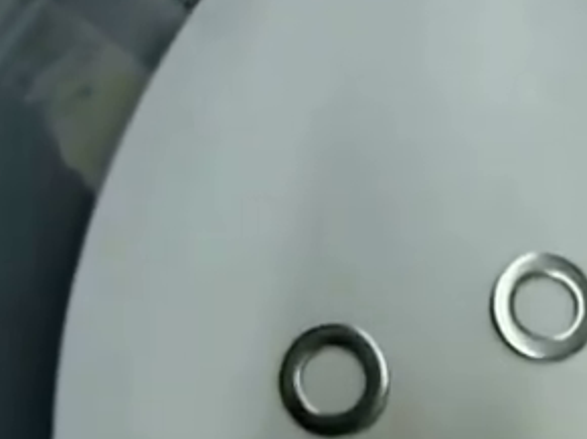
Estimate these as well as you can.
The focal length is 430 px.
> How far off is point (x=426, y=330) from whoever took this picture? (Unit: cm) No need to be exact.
12 cm.
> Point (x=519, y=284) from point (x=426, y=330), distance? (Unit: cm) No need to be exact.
3 cm.
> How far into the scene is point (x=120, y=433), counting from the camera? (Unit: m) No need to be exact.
0.15 m.
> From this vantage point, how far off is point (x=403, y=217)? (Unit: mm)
145 mm.
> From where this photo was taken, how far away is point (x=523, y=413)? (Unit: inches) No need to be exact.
4 in.
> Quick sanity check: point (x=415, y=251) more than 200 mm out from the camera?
No.
